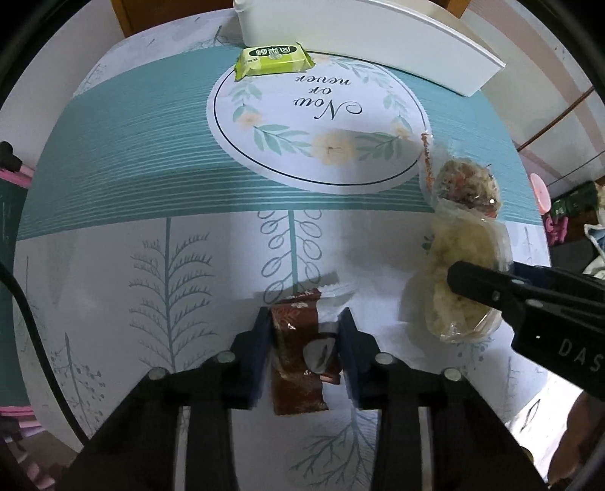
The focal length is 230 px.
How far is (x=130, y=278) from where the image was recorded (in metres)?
0.124

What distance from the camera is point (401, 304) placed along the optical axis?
13.6 centimetres

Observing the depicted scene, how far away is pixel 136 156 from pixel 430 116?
27.1 centimetres

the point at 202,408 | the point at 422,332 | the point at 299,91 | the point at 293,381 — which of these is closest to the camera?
the point at 202,408

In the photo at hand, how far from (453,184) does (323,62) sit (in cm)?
17.8

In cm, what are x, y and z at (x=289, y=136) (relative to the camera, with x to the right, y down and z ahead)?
(-0.8, -8.7, 15.3)

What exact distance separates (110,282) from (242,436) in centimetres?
13.5

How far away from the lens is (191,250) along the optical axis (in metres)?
0.131

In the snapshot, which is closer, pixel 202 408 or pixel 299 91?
pixel 202 408

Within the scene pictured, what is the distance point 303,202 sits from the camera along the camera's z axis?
0.143m

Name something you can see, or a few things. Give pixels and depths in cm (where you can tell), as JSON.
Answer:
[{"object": "green packet", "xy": [272, 60], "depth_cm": 15.2}, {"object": "desk", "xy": [113, 234], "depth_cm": 12.8}, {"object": "white bin", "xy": [378, 41]}, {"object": "brown snack packet", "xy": [298, 362], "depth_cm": 11.0}]

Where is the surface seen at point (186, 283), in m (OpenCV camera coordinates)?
(-0.069, 0.016, 0.127)

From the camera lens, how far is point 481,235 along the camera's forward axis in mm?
106

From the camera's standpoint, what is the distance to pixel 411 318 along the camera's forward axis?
135 millimetres

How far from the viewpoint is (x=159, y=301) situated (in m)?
0.123

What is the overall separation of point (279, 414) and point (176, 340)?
0.246ft

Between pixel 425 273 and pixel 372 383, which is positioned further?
pixel 425 273

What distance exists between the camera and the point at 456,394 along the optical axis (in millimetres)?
55
